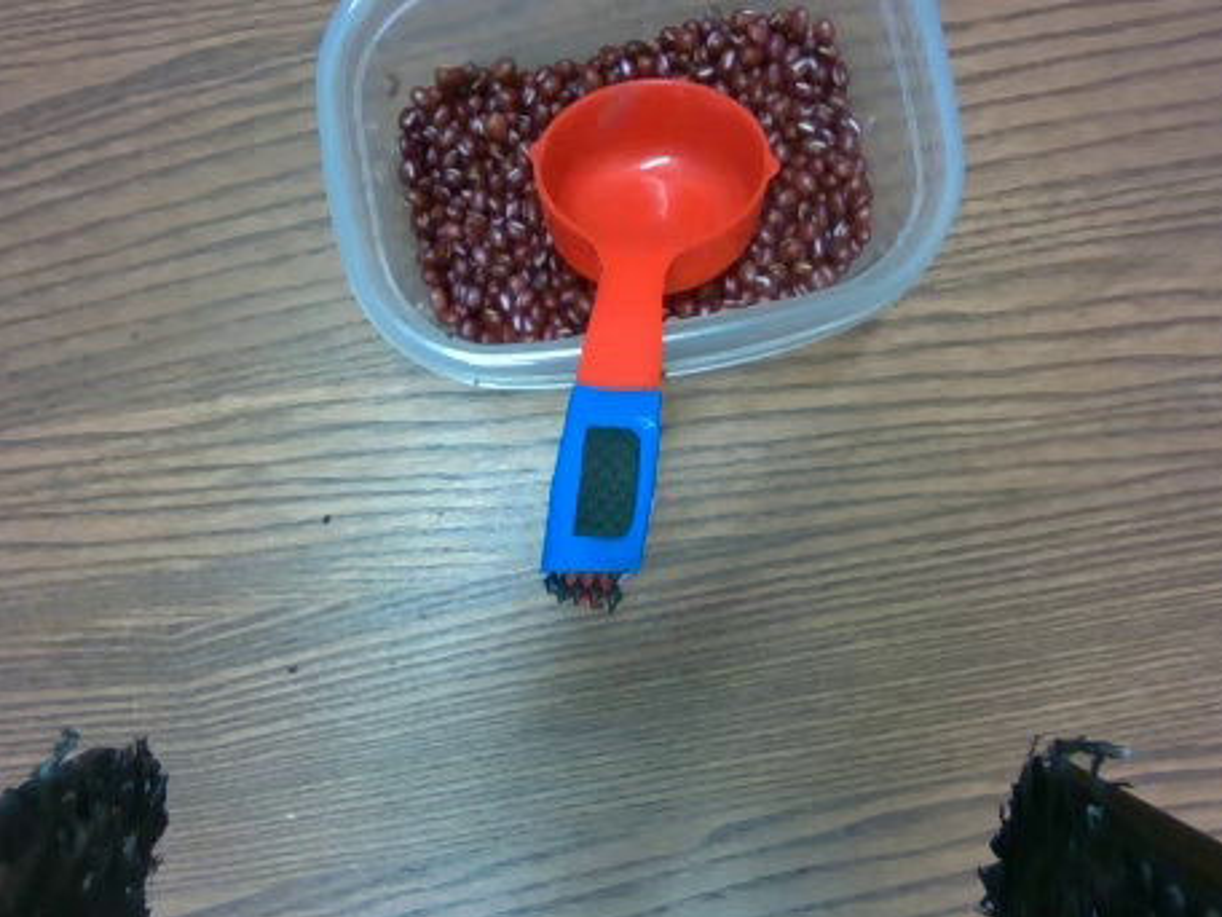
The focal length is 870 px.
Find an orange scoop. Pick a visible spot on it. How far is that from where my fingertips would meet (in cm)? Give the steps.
Where the fingertips would meet: pixel (588, 798), depth ~ 9.5 cm
Orange scoop: pixel (655, 162), depth ~ 26.4 cm
Forward = object depth - fingertip depth = 26.4 - 9.5 = 16.9 cm
Right of the fingertips ~ 2.0 cm
Down from the fingertips ~ -13.1 cm
Distance = sqrt(forward**2 + right**2 + down**2) = sqrt(16.9**2 + 2.0**2 + (-13.1)**2) = 21.5 cm
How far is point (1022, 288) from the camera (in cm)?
29.1
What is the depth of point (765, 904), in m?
0.29
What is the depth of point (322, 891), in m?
0.29
